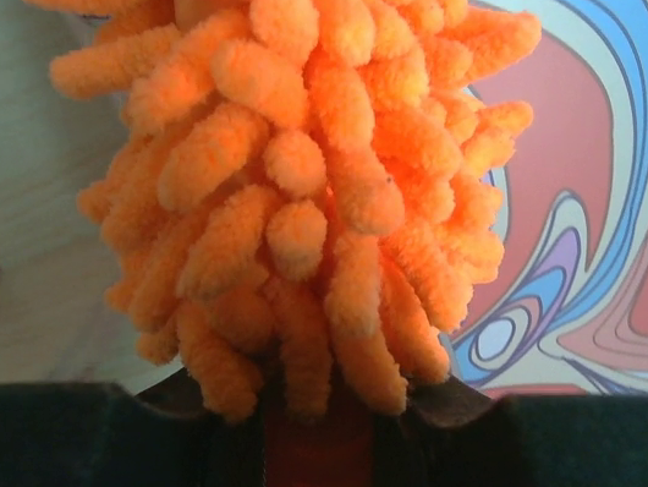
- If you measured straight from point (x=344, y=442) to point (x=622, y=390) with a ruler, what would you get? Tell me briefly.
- About 26.6 inches, straight-line.
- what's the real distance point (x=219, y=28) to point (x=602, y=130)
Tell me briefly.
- Roughly 19.9 inches in a straight line.
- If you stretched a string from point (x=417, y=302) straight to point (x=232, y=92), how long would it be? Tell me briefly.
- They're about 1.9 inches apart.
